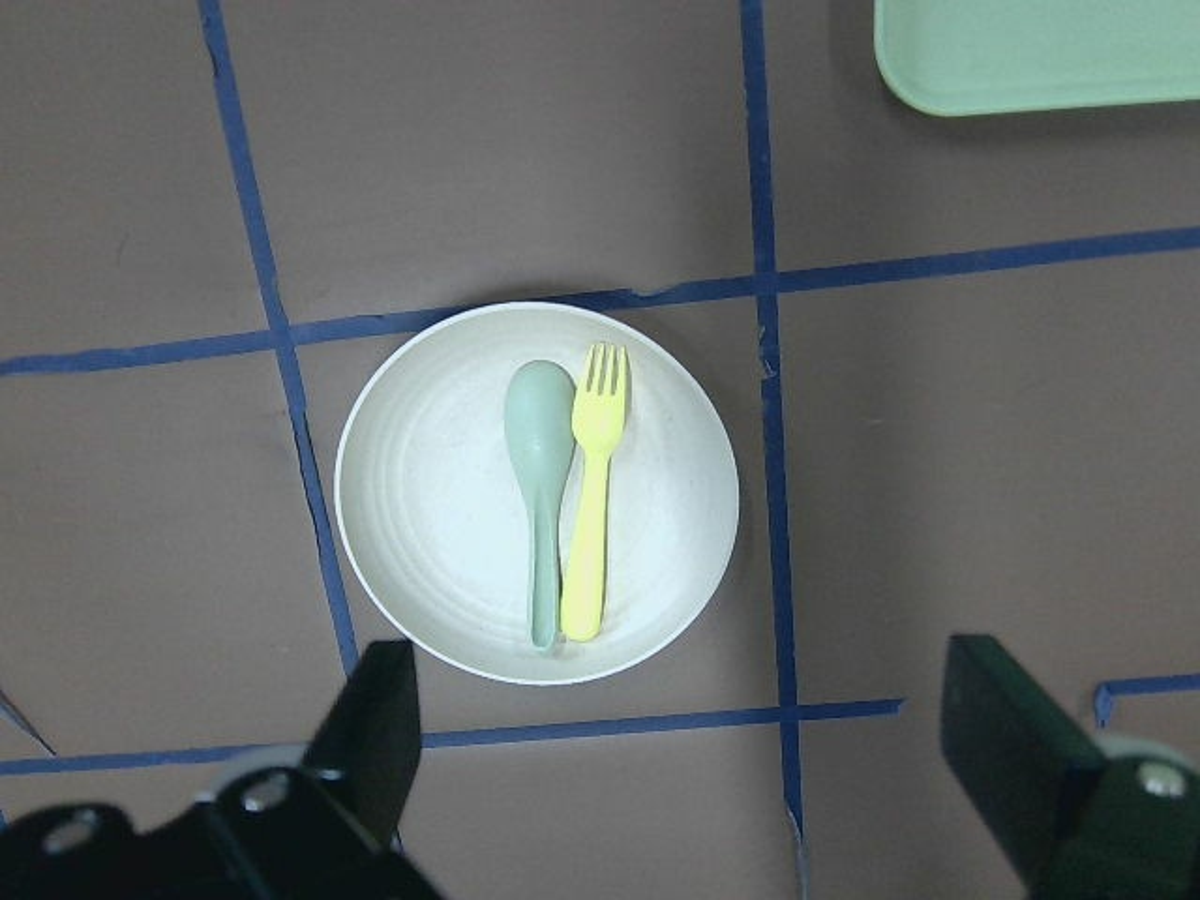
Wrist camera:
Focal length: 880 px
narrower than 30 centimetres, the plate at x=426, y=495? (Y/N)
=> Y
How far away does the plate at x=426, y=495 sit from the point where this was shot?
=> Somewhere near 458 millimetres.
